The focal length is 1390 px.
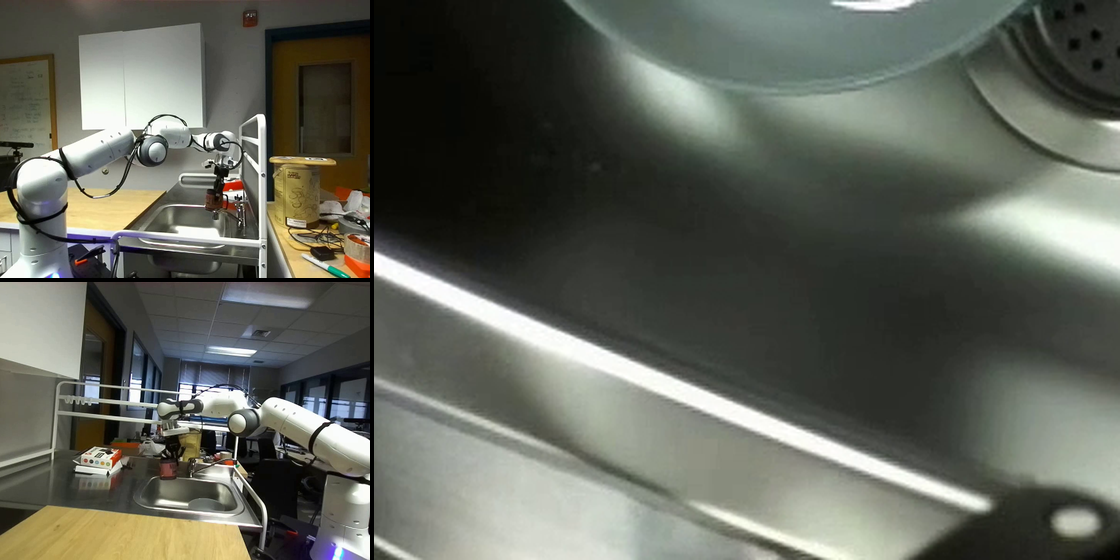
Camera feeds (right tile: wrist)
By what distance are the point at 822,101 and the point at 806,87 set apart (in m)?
0.06

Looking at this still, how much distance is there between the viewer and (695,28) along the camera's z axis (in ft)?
1.32

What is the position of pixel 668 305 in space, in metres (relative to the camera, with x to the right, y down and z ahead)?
(-0.021, 0.008, 0.412)

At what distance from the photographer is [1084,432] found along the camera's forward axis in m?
0.38

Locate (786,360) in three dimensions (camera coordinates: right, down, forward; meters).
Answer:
(0.012, 0.023, 0.409)

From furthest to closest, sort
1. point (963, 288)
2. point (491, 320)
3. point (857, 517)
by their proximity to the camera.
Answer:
1. point (963, 288)
2. point (491, 320)
3. point (857, 517)

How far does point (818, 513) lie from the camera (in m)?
0.28

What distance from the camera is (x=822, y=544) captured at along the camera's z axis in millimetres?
275

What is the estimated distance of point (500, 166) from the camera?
421 mm

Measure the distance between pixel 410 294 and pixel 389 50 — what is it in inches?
4.80

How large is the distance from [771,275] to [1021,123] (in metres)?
0.09

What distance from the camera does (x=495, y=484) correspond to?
30.5cm

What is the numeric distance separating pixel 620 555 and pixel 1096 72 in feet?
0.65

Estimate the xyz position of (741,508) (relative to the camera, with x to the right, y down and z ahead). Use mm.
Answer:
(0, 46, 282)

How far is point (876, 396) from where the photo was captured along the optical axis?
0.40m

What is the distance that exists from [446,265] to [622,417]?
0.05m

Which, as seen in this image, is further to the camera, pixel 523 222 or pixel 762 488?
pixel 523 222

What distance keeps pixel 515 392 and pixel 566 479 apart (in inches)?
0.81

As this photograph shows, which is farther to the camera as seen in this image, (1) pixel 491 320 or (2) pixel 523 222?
(2) pixel 523 222

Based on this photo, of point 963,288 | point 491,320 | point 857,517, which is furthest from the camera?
point 963,288

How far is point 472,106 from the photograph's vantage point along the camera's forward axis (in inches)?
16.66

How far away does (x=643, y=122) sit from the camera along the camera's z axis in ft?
1.42
